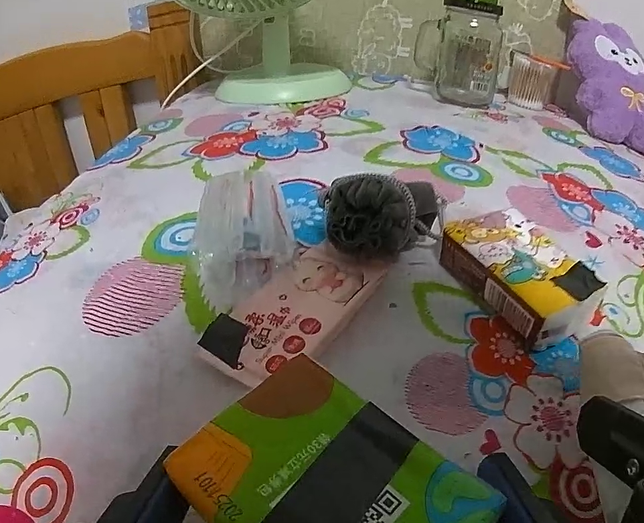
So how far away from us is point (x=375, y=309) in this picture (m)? The camera is 0.183 metres from point (x=375, y=309).
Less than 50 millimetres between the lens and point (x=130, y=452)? no
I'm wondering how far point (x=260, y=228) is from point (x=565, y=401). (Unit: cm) 15.5 centimetres
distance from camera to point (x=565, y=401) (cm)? The camera is 14.0 centimetres from point (x=565, y=401).
